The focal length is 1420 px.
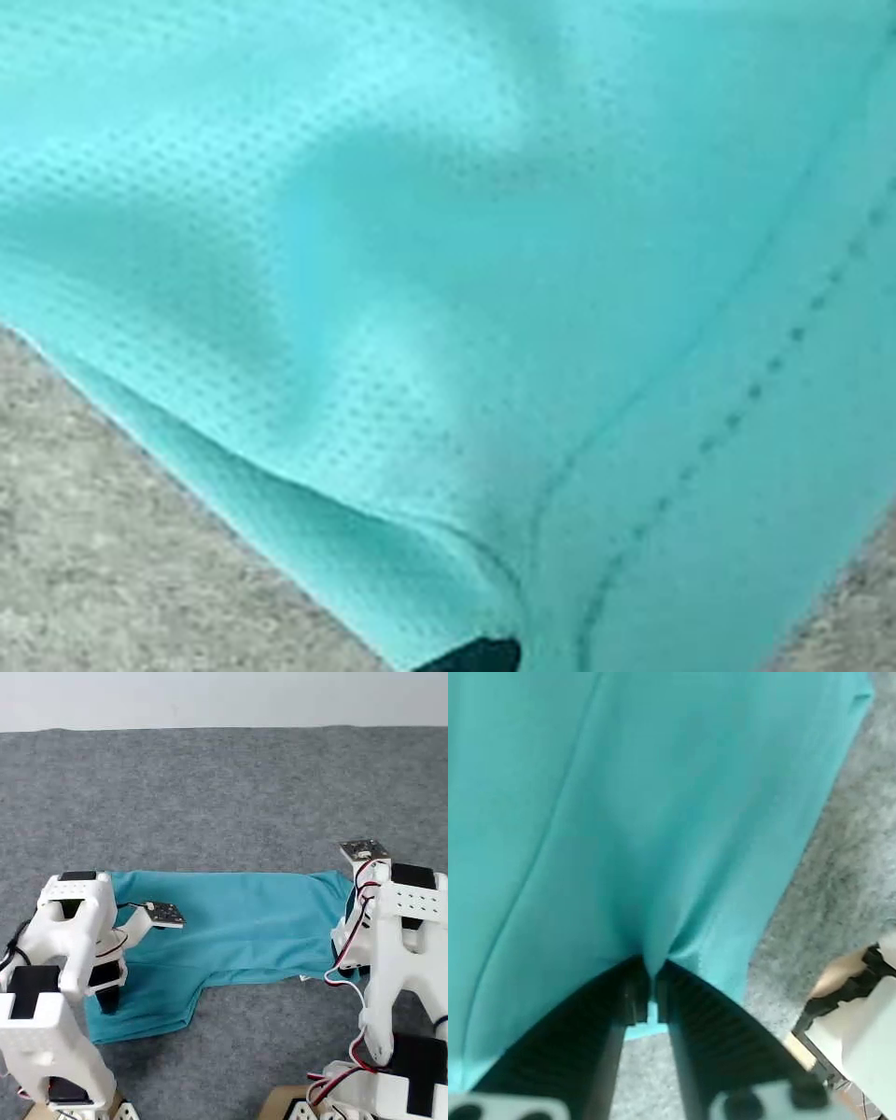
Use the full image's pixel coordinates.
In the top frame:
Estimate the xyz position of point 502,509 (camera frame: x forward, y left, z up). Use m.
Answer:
(0.143, -0.005, -0.017)

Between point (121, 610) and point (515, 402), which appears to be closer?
point (515, 402)

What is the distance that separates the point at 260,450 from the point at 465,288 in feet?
0.093

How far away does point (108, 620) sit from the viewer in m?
0.182

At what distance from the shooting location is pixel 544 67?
0.436 feet

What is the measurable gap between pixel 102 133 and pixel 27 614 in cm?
7.2

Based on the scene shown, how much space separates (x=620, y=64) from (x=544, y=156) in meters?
0.011

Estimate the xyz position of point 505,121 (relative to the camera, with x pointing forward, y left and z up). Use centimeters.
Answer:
(13.4, -0.6, 2.0)

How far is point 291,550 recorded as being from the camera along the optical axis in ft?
0.509

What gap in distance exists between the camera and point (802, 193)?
5.16 inches

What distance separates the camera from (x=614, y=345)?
137mm

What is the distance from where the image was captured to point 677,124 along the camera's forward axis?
13.3 centimetres

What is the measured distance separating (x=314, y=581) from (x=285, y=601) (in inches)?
0.83

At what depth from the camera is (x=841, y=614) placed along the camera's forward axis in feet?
0.541

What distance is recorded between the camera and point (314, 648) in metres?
0.178

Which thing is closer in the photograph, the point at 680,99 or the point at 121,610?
the point at 680,99

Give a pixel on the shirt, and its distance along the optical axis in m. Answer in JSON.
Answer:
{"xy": [374, 78], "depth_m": 0.135}

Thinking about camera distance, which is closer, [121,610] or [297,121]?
[297,121]
